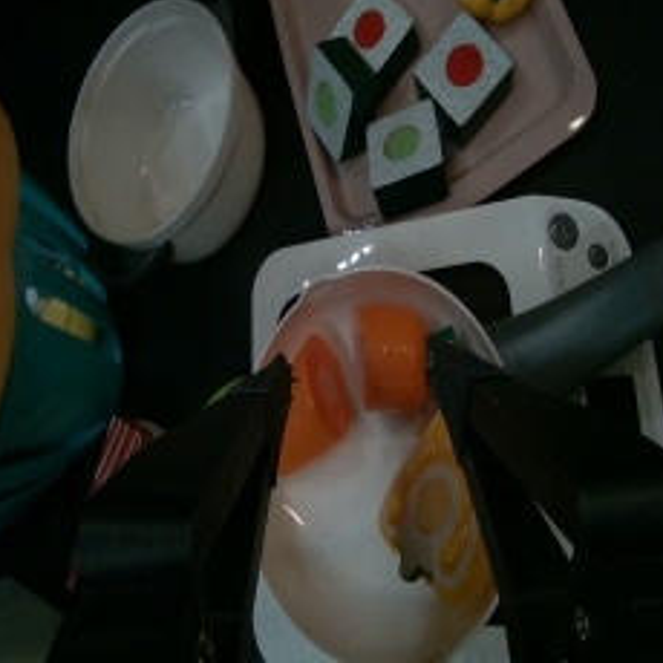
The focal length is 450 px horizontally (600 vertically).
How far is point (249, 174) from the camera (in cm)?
26.3
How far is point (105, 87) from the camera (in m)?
0.281
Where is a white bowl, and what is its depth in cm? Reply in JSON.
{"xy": [165, 134], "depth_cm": 31.1}
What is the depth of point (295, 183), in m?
0.278
